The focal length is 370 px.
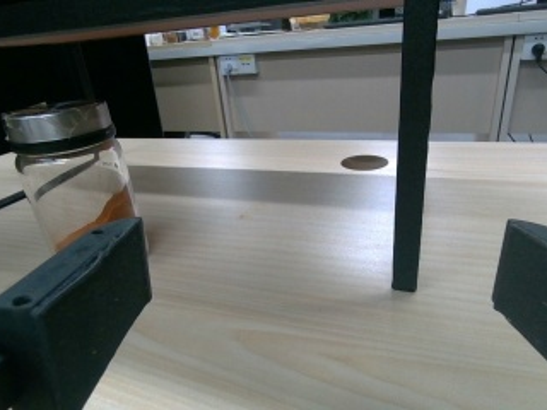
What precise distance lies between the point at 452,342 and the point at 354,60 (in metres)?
1.27

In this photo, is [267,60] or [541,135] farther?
[267,60]

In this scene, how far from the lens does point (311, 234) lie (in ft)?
0.99

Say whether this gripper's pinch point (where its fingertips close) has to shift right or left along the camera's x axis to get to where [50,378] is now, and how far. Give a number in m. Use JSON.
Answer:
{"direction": "left", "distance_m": 0.049}

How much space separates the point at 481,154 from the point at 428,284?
29.1 centimetres

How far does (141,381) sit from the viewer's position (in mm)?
183

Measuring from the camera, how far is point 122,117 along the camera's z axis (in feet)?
4.89

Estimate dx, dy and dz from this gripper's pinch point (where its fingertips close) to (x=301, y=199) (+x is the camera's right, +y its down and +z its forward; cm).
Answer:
(1.6, -1.3, 26.1)

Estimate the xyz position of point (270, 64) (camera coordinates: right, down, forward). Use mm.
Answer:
(-9, -555, 1467)

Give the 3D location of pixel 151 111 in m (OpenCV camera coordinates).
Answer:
(-0.491, -0.375, 1.517)

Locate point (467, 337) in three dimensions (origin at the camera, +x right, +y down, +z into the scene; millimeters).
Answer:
(101, 69, 189)

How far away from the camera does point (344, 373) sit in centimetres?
17.6

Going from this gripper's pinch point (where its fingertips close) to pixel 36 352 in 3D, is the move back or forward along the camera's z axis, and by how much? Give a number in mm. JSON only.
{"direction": "back", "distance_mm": 52}

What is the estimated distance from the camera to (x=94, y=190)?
23.9 centimetres

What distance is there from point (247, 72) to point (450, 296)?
4.774ft

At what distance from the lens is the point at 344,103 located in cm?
137.4

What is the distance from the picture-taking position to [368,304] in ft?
0.72

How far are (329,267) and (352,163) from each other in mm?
231

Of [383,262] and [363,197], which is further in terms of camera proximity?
[363,197]

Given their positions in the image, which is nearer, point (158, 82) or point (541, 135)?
point (541, 135)

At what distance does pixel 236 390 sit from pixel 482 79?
1292 millimetres

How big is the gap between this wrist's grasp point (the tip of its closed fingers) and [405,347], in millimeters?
114

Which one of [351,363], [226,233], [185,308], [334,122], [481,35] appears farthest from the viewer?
[334,122]

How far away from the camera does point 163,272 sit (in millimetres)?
271

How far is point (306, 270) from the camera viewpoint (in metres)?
0.26

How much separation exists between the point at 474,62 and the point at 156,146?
1045 millimetres

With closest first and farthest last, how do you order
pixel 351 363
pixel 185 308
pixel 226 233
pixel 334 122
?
pixel 351 363 < pixel 185 308 < pixel 226 233 < pixel 334 122
